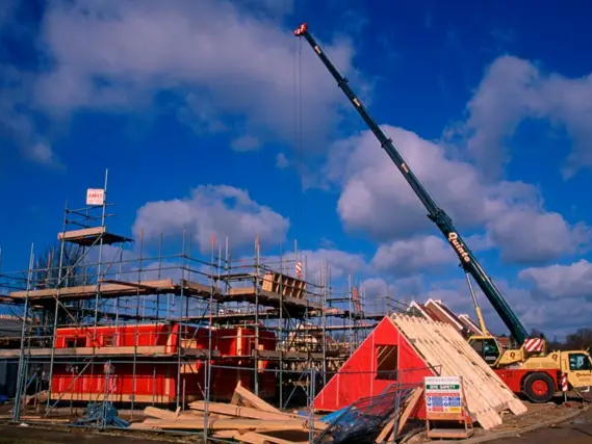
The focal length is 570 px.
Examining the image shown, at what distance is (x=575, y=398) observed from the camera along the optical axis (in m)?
30.7

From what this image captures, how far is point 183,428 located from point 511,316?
62.0 ft

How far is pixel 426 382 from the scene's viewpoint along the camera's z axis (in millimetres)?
16770

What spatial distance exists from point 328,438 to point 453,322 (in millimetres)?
51138

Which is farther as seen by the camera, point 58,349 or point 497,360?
point 497,360

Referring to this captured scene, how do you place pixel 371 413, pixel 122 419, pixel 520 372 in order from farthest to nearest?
pixel 520 372
pixel 122 419
pixel 371 413

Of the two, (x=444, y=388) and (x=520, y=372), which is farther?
(x=520, y=372)

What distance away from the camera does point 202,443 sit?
1503 centimetres

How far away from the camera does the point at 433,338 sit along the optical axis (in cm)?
2349

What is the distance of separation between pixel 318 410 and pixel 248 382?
622cm

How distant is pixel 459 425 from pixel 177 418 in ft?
28.9

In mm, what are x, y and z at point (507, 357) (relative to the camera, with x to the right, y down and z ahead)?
(10682, 6846, 28374)

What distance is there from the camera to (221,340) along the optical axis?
25460mm

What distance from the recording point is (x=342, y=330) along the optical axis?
32.4 metres

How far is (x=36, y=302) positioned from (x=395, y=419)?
18.0 m

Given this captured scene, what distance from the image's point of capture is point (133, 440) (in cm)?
1606

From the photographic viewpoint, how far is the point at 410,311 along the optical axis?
110 ft

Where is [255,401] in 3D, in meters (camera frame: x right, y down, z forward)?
(-1.40, 6.22, 19.55)

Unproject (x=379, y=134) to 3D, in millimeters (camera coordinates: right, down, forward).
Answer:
(4703, -4926, 31822)

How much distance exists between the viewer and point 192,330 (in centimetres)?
2533

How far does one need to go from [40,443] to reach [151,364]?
325 inches

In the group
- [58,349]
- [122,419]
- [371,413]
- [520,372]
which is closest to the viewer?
[371,413]

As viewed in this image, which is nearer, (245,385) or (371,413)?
(371,413)
